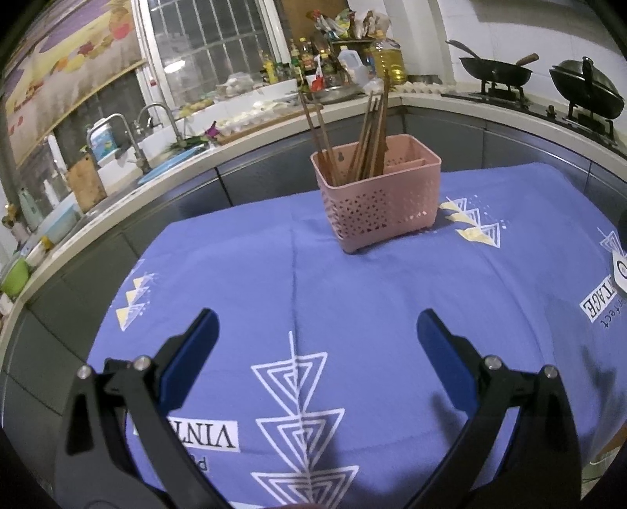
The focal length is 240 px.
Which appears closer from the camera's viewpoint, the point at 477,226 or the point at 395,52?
the point at 477,226

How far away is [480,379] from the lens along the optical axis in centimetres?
5.6

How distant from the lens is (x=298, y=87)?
103.9 centimetres

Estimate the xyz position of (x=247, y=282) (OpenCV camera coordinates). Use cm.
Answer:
(-9.5, 4.8, 32.1)

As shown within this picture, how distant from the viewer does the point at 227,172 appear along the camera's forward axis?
0.664 meters

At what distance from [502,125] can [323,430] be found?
810mm

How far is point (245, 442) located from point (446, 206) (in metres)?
0.427

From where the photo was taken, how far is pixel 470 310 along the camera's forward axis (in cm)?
21.7

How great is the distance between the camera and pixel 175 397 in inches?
2.46

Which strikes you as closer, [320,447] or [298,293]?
[320,447]

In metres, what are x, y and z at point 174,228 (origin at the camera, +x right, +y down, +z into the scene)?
(-0.361, -0.051, 0.535)

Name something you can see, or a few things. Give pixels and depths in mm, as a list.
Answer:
- table (353,313): 254 mm
- chopsticks (368,137): 312 mm
- pink basket (378,196): 276 mm

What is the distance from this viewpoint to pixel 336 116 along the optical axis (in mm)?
725

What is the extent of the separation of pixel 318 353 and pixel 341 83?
3.938 ft

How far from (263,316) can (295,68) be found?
126.6cm

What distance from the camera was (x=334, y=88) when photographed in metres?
0.850

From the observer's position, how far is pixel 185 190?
2.054 ft

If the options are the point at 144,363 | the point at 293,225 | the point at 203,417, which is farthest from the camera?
the point at 293,225
